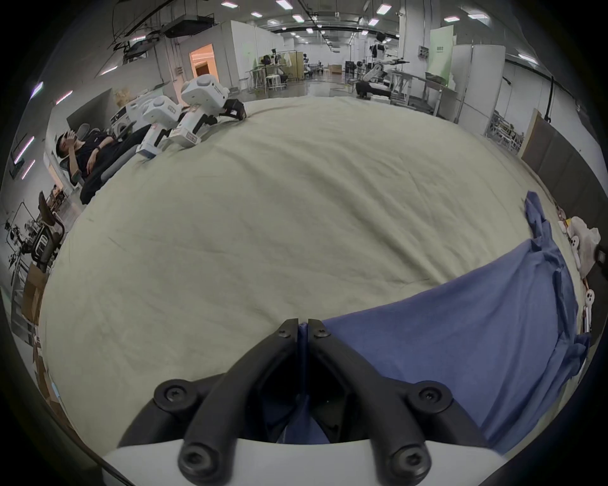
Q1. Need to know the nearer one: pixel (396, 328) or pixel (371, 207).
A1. pixel (396, 328)

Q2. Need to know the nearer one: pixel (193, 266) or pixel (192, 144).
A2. pixel (193, 266)

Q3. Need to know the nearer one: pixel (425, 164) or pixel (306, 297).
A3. pixel (306, 297)

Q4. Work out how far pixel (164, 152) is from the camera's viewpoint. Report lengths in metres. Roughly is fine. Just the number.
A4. 0.38

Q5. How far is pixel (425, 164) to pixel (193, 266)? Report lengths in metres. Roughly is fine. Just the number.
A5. 0.38

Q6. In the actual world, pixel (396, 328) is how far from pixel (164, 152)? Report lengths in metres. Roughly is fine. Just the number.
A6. 0.65

